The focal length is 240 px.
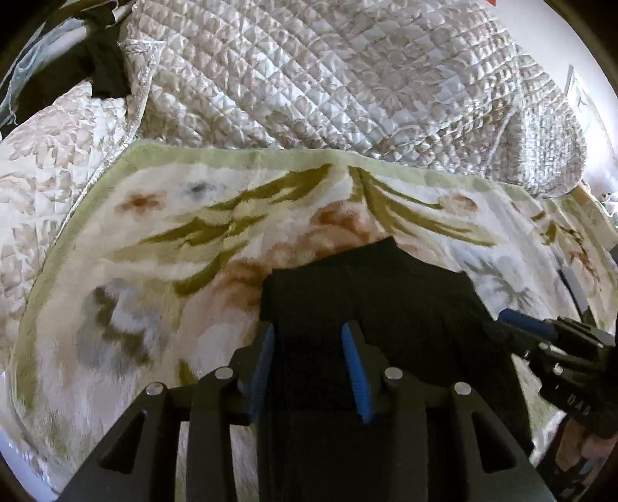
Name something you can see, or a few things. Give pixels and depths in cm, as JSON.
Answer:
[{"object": "black pants", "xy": [370, 294], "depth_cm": 16.4}, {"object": "floral blanket", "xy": [162, 247], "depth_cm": 20.2}, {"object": "quilt", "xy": [347, 77], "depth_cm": 32.4}]

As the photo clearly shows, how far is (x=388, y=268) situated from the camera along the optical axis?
0.610 feet

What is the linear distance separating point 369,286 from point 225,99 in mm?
380

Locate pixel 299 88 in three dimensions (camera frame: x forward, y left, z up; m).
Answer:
(0.328, 0.010, 0.305)

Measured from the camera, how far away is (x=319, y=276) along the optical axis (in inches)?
6.52

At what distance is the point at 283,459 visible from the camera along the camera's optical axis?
97 millimetres

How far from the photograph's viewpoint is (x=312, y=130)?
37.4 cm

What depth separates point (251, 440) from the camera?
0.12 m

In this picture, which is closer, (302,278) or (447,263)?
(302,278)

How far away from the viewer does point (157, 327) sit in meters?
0.15

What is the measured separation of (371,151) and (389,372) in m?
0.43

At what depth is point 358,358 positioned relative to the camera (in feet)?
0.28

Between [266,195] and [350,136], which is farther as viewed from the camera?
[350,136]

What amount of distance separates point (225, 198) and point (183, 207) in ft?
0.17

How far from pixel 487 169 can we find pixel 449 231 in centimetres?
38.0

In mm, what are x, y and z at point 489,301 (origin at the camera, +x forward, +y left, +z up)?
(204, -204, -40)

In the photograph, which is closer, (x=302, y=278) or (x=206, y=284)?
(x=302, y=278)

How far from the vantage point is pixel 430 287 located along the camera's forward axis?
0.595 feet
